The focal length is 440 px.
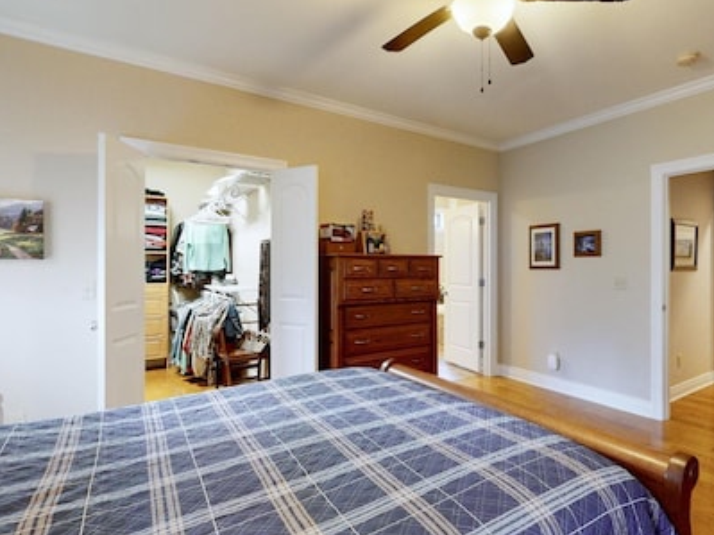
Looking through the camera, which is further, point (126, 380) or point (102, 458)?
point (126, 380)

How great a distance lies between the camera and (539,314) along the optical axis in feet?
13.9

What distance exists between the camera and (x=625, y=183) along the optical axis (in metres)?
3.38

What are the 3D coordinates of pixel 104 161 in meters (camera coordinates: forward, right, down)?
(2.83, -1.40, -0.61)

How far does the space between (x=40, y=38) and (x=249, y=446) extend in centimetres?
293

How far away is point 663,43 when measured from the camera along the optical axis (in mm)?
2353

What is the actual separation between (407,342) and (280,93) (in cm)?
224

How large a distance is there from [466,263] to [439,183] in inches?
45.6

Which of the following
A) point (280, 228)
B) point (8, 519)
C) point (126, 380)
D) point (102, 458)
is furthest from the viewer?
point (280, 228)

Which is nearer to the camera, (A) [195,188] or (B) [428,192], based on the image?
(B) [428,192]

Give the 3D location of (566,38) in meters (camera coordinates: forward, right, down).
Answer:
(2.42, 1.27, -1.39)

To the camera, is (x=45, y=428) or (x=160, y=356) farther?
(x=160, y=356)

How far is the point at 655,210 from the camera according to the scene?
3129 mm

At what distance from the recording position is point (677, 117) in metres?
2.99

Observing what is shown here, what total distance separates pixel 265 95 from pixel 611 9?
252 cm

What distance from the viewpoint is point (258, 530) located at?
896 millimetres

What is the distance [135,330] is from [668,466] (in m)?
3.08

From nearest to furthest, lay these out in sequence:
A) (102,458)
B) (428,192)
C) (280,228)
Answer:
1. (102,458)
2. (280,228)
3. (428,192)

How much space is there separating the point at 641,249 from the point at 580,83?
4.73ft

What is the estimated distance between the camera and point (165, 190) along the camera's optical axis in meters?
6.49

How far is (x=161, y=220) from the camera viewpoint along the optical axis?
614 centimetres

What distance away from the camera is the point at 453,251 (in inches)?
209

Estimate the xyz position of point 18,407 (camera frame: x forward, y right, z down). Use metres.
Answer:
(3.02, -1.93, 0.82)
